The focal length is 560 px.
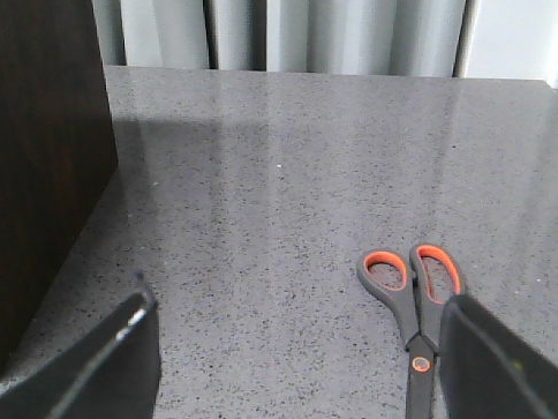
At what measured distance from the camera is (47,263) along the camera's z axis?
16.12 inches

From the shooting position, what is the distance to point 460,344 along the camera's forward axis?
0.337 ft

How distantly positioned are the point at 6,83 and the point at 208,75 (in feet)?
1.41

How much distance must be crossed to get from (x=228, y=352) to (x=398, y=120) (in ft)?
1.23

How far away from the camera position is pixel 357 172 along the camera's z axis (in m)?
0.55

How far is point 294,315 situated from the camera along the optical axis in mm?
397

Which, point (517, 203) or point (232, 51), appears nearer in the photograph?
point (517, 203)

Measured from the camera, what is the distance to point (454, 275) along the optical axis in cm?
41.7

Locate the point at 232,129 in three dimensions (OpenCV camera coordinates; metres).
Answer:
(-0.051, -0.088, 0.621)

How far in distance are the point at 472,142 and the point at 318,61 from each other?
0.847ft

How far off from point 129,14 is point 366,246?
469mm

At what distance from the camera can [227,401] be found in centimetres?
34.2

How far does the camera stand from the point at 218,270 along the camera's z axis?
17.11 inches

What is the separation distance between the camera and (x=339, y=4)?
28.01 inches

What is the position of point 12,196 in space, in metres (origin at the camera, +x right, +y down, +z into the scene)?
(-0.160, -0.008, 0.351)

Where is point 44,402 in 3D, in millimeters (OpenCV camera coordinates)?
(-31, 25, 78)

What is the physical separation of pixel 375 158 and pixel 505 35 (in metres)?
0.29

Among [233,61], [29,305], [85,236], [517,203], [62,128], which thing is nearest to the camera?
[29,305]

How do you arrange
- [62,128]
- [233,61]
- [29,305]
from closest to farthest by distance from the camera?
1. [29,305]
2. [62,128]
3. [233,61]

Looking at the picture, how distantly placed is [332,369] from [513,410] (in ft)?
0.94

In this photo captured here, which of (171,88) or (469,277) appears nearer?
(469,277)

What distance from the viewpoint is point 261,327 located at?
388 mm
